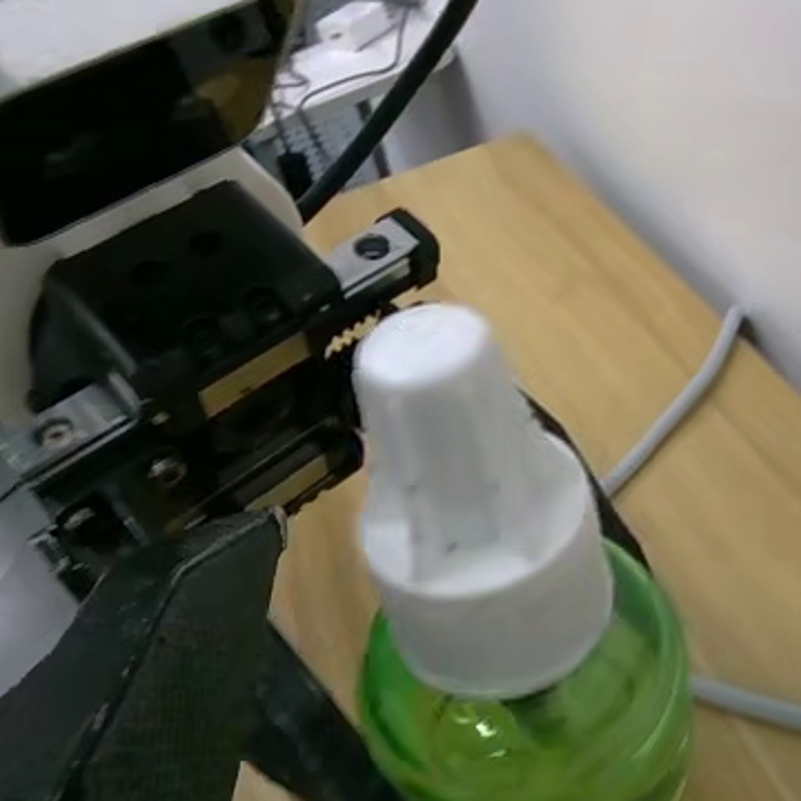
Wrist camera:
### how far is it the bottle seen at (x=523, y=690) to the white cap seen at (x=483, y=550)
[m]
0.022 m.

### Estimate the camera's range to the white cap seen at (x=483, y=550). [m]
0.101 m.

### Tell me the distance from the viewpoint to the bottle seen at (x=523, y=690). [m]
0.112 m.

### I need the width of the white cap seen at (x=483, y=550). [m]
0.028 m.

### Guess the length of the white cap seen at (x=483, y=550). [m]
0.050 m.

